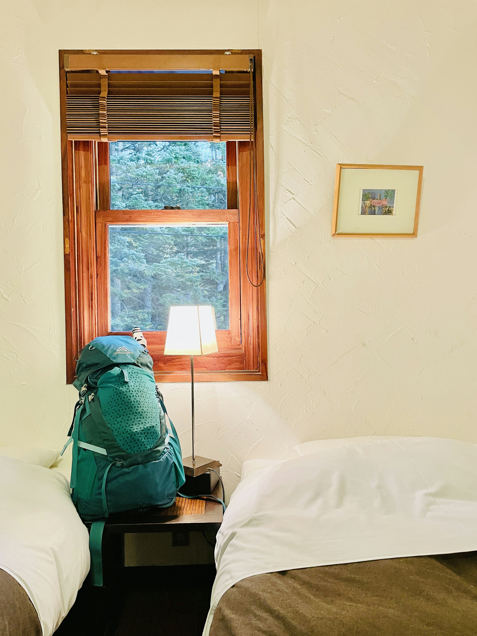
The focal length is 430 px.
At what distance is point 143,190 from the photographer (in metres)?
1.81

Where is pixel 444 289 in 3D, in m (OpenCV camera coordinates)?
(0.84, -0.12, 1.76)

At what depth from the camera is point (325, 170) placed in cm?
172

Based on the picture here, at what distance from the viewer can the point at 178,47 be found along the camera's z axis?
1.71 m

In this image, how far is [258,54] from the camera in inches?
67.0

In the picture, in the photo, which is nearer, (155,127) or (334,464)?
(334,464)

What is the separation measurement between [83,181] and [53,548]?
4.37 feet

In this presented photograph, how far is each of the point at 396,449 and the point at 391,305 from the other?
2.17 ft

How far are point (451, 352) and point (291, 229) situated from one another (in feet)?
2.69

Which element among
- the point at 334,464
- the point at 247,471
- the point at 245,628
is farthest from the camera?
the point at 247,471

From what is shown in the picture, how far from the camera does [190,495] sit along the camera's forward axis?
4.91 ft

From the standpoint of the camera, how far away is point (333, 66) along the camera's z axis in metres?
1.71

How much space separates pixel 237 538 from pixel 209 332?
69 centimetres

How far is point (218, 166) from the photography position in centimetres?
182

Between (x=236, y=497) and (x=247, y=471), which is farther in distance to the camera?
(x=247, y=471)

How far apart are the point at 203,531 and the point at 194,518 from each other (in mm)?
95

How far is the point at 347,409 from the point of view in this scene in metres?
1.73

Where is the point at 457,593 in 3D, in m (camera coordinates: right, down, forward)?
(0.41, 0.52, 0.81)

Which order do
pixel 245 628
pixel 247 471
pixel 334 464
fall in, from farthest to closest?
pixel 247 471, pixel 334 464, pixel 245 628

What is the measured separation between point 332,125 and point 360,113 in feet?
0.41

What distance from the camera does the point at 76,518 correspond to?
124 cm

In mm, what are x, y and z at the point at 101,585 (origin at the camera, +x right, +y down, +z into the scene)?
(-391, 760, 1232)

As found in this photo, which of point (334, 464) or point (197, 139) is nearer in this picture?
point (334, 464)
